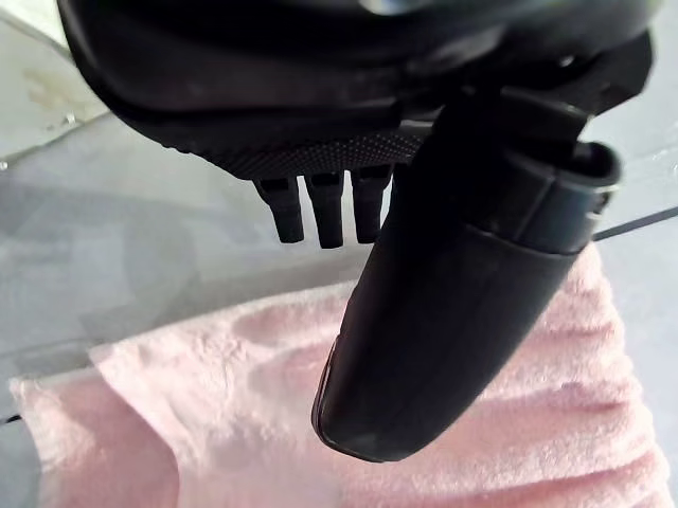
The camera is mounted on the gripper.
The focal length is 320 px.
Which has more distance from the camera: point column 520, row 214 or point column 248, row 217?
point column 248, row 217
Looking at this photo, is point column 176, row 195 or point column 390, row 360 farther from where the picture was taken?
point column 176, row 195
Say the depth of point column 17, row 24. In cm, please. Number only.
18.3
What's the depth of point column 253, row 62 in this frame, in cm? Number only.
4.5
Judging from the image, how far is point column 520, row 214 from point column 17, row 24, in cm? Number only.
30.0
Estimate the distance that separates point column 164, row 297 and point column 253, row 62. In cm, please. Number only.
25.4
I'd like the distance from the camera to point column 164, row 297. In cm, please. Number only.
25.3
